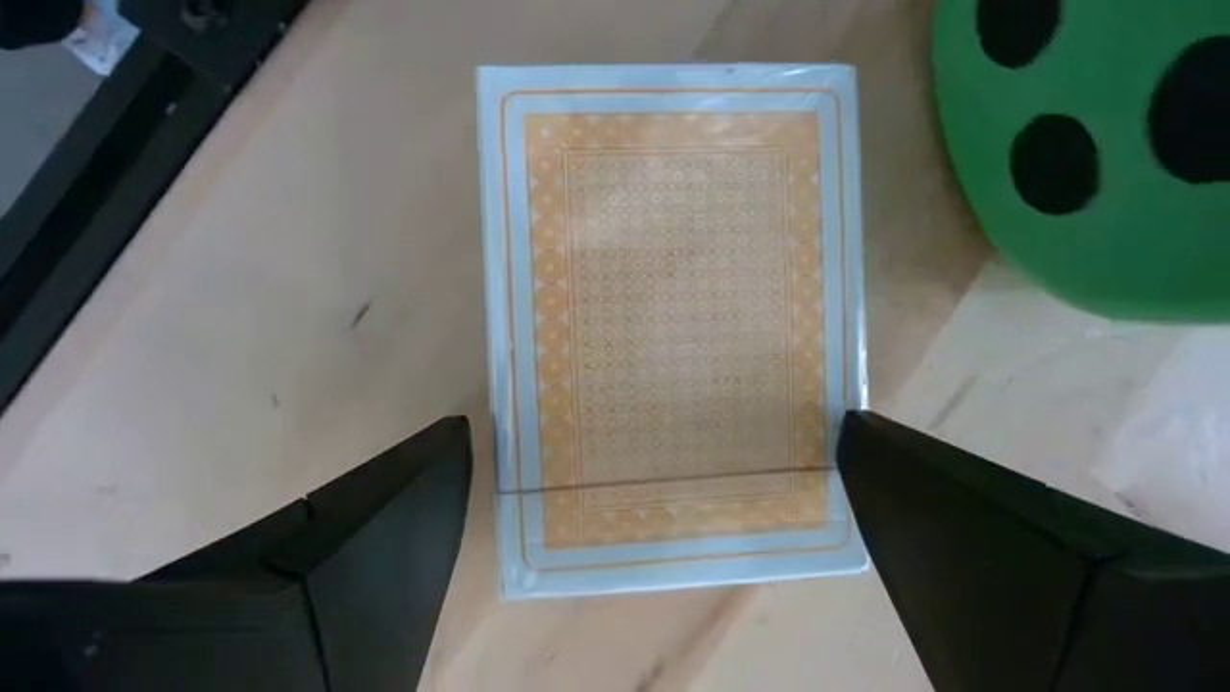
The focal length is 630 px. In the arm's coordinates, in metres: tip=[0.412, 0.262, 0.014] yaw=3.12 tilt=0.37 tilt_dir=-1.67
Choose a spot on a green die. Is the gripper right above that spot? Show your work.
Green die: at (1115, 143)
Going straight down, the gripper lands at: (671, 448)
Gap right in the image ≈ 0.063 m
Gap up in the image ≈ 0.047 m
Image right, in the arm's axes = (cos(yaw), sin(yaw)) = (cos(3.12), sin(3.12)) = (-1.000, 0.022)
Image up, in the arm's axes = (-sin(yaw), cos(yaw)) = (-0.022, -1.000)
Move = gap right * image right + gap up * image up = 0.063 * (-1.000, 0.022) + 0.047 * (-0.022, -1.000) = (-0.064, -0.046) m
New position = tip + move = (0.412, 0.262) + (-0.064, -0.046) = (0.348, 0.216) m
Length of the move = sqrt((-0.064)^2 + (-0.046)^2) = 0.079 m
Lined up (within 0.02 m)? 0.079 >= 0.02, so no
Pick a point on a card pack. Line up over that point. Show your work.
Card pack: at (667, 329)
Going straight down, the gripper lands at: (671, 448)
Gap right in the image ≈ -0.001 m
Gap up in the image ≈ 0.020 m
Image right, in the arm's axes = (cos(yaw), sin(yaw)) = (cos(3.12), sin(3.12)) = (-1.000, 0.022)
Image up, in the arm's axes = (-sin(yaw), cos(yaw)) = (-0.022, -1.000)
Move = gap right * image right + gap up * image up = -0.001 * (-1.000, 0.022) + 0.020 * (-0.022, -1.000) = (0.001, -0.020) m
New position = tip + move = (0.412, 0.262) + (0.001, -0.020) = (0.413, 0.242) m
Length of the move = sqrt(0.001^2 + (-0.020)^2) = 0.02002 m
Already lined up (within 0.02 m)? 0.02002 >= 0.02, so no
